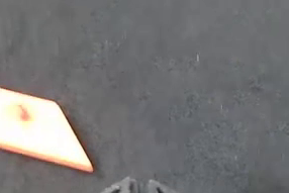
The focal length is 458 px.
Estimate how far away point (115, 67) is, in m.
0.236
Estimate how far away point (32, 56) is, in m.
0.236
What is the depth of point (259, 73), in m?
0.238
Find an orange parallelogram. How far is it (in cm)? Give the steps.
Pixel: (22, 125)
Endpoints: (18, 153), (33, 96)
Size in pixels = sqrt((33 - 18)**2 + (153 - 96)**2) = 59 px
True size ~ 2.7 cm
Distance from the camera = focal length * true size / size in pixels = 458 * 2.7 / 59 = 21.0 cm
